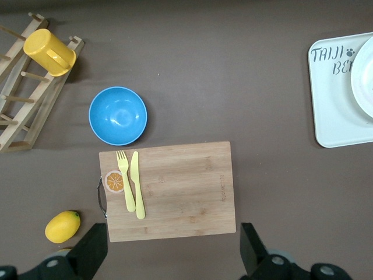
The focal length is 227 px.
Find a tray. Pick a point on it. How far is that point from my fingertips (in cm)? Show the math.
Where the fingertips would meet: at (174, 227), depth ≈ 16.4 cm
Tray: at (338, 110), depth ≈ 56.5 cm
Forward = object depth - fingertip depth = 56.5 - 16.4 = 40.1 cm
Right of the fingertips ≈ 38.9 cm
Down from the fingertips ≈ -14.1 cm
Straight-line distance = √(forward² + right² + down²) = √(40.1² + 38.9² + (-14.1)²) = 57.6 cm
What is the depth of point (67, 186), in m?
0.582
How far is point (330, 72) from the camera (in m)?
0.558
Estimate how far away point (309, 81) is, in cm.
56.1
